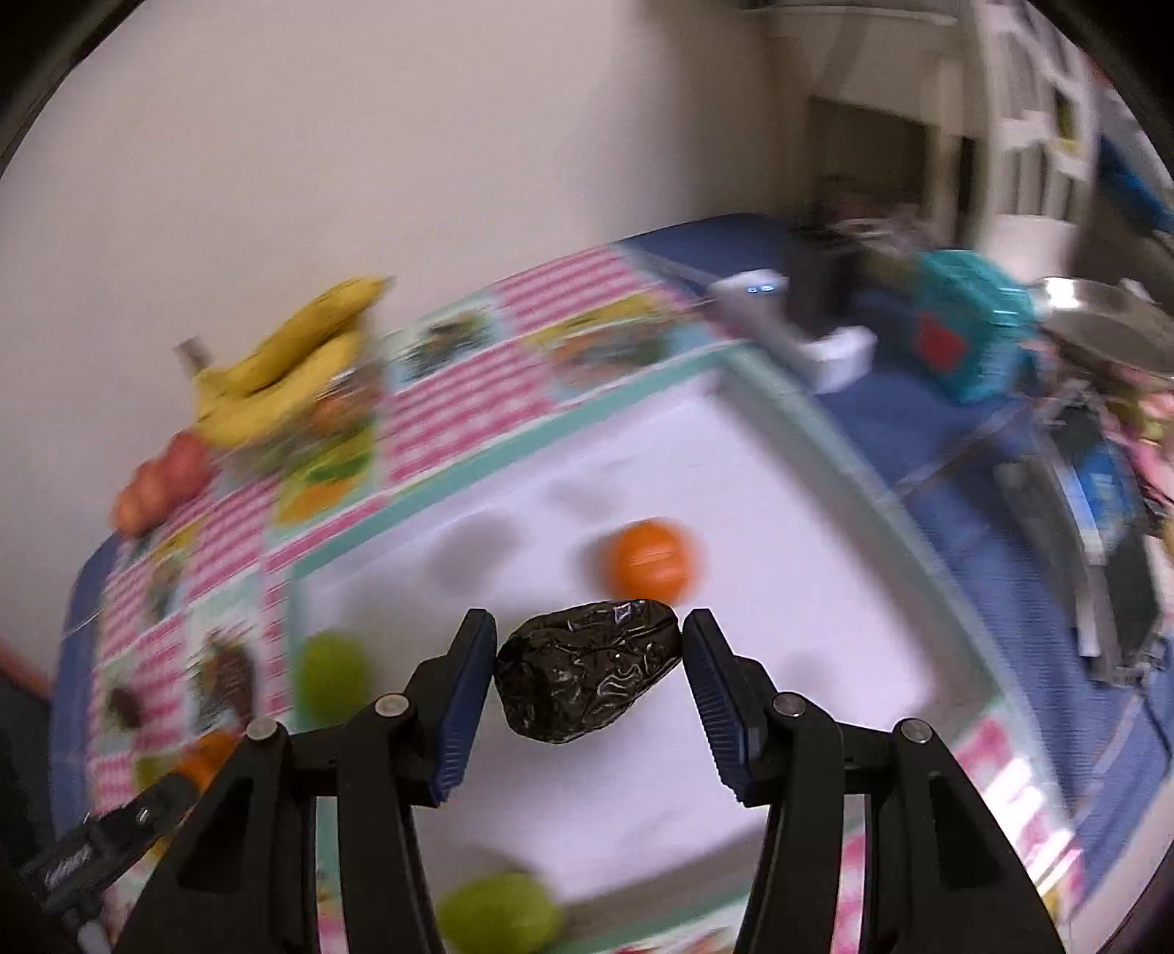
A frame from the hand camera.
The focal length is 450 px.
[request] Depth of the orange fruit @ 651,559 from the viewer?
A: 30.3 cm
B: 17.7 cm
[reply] B
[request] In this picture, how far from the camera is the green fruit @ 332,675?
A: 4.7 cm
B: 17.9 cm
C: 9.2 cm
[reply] B
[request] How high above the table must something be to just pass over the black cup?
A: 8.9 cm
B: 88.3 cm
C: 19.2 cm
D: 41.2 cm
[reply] A
